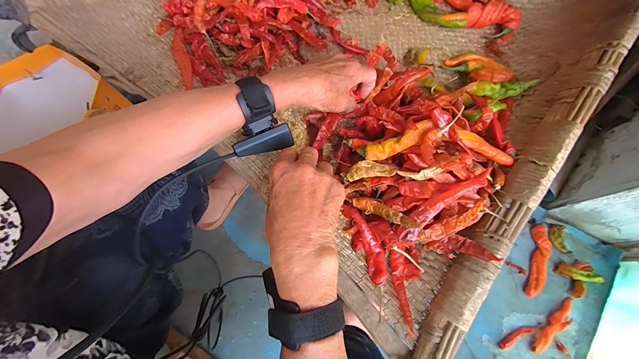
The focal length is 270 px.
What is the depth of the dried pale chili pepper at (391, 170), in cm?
31.9
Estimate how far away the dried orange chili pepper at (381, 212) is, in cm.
31.9
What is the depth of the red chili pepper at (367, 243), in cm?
33.1
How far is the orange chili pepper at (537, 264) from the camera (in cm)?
74.0
